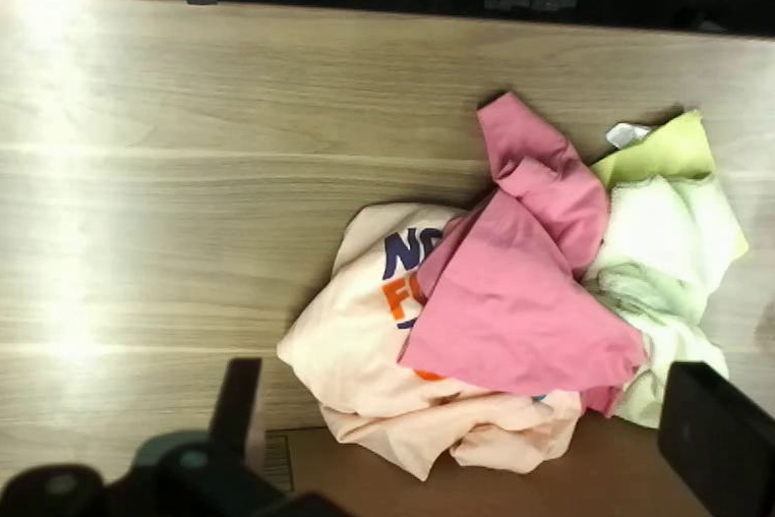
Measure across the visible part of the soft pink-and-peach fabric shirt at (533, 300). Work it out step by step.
Real size ≈ 20.1 cm
Edges: (510, 392), (574, 147)
Apparent size = √((574 − 510)² + (392 − 147)²) = 253 px
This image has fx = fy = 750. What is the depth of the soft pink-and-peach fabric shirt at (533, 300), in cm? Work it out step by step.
Distance from the camera = focal length × real size ÷ apparent size = 750 × 20.1 ÷ 253 = 59.6 cm
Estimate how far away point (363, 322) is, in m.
0.593
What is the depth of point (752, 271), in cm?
67.8
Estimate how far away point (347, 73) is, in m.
0.558
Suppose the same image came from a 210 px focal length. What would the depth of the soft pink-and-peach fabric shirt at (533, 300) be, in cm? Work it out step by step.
Distance from the camera = focal length × real size ÷ apparent size = 210 × 20.1 ÷ 253 = 16.7 cm
